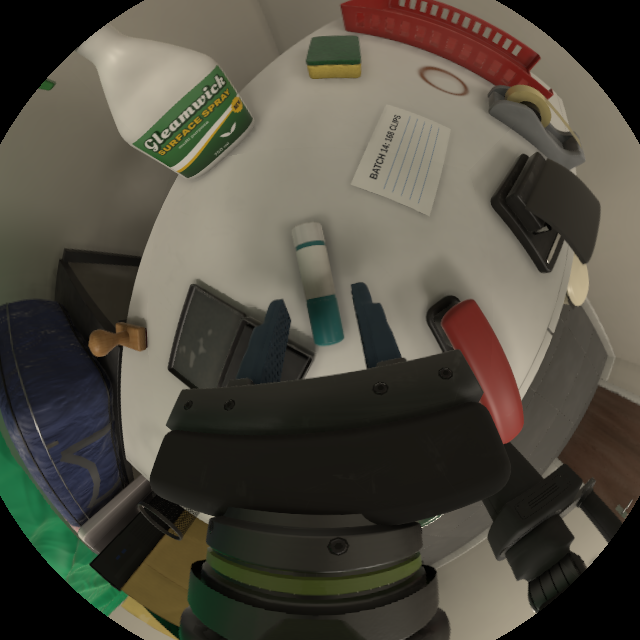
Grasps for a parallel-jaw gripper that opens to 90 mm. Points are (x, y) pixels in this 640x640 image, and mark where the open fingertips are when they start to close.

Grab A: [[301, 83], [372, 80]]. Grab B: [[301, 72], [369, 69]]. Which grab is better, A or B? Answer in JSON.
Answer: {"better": "B", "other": "slips"}

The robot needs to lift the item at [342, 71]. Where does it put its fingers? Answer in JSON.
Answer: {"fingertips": [[303, 62], [368, 60]]}

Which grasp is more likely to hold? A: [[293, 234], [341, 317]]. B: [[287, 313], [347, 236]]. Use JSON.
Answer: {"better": "B", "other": "finger_hits_object"}

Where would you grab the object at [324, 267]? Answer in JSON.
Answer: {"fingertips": [[292, 289], [347, 278]]}

